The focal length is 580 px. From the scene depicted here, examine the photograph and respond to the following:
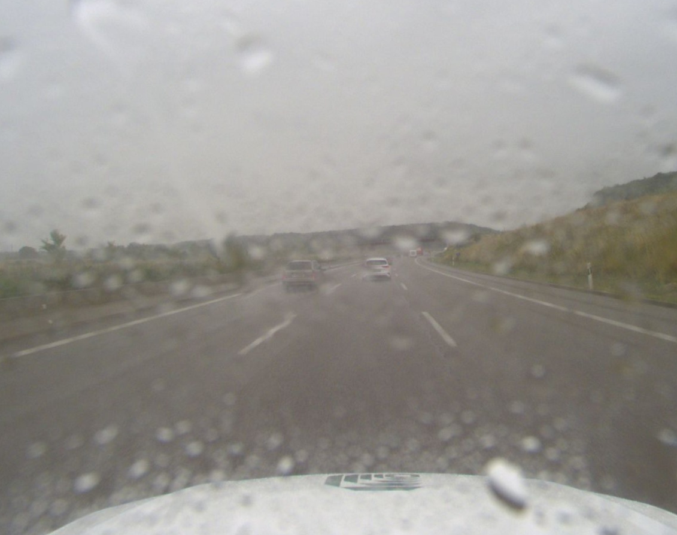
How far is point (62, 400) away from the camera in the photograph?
6.45m

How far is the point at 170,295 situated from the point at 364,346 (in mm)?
12148

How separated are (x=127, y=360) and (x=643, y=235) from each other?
2812cm

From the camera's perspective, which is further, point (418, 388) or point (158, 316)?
point (158, 316)

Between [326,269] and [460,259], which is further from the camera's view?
[460,259]

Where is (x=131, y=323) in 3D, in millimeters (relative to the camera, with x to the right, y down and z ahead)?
(-4867, 1295, 14010)

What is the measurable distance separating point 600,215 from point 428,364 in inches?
1522

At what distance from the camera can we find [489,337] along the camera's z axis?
10788mm

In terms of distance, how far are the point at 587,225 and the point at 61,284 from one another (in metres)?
37.4

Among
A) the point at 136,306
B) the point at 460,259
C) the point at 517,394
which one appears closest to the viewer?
the point at 517,394

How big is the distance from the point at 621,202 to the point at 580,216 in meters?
5.88

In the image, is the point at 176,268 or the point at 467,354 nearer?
the point at 467,354

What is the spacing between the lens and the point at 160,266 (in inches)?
792

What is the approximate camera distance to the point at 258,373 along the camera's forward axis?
765 centimetres

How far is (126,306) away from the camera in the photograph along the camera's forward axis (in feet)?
55.0

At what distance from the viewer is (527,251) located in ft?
162

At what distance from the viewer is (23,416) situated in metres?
5.77

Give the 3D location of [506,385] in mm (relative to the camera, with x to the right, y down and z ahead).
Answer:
(1974, 1356, 6726)

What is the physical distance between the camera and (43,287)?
1444cm

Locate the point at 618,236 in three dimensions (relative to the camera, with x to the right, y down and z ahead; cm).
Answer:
(1626, -179, 3291)

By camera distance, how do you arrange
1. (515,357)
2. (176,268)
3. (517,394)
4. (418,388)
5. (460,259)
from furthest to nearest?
1. (460,259)
2. (176,268)
3. (515,357)
4. (418,388)
5. (517,394)

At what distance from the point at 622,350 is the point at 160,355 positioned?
717cm

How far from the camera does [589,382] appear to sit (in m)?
6.78
